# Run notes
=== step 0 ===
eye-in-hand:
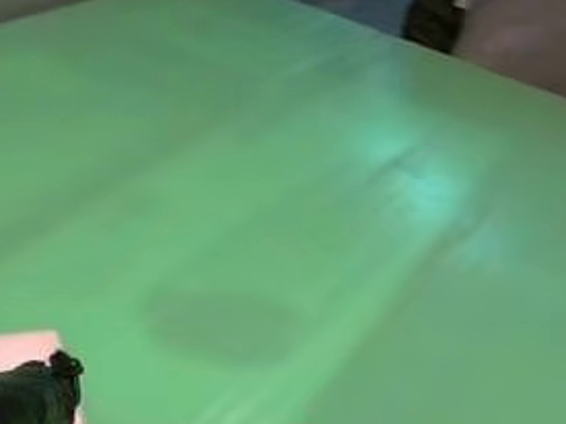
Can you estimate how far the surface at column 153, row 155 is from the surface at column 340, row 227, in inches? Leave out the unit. 4.1
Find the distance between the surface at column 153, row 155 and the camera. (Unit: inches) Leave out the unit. 16.8
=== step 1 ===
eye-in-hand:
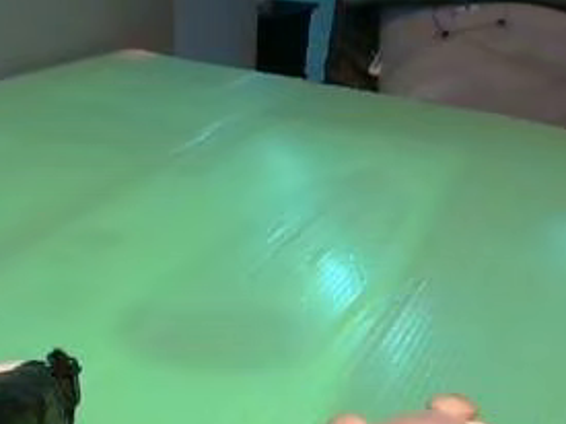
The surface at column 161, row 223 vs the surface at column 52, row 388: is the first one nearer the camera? no
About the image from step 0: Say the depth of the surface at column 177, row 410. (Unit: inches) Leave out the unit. 10.9
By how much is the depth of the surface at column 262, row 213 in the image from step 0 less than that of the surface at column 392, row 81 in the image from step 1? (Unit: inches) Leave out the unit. 18.7
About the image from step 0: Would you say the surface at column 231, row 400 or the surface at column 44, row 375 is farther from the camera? surface at column 231, row 400
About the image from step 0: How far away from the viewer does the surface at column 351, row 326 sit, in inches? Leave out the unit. 13.0
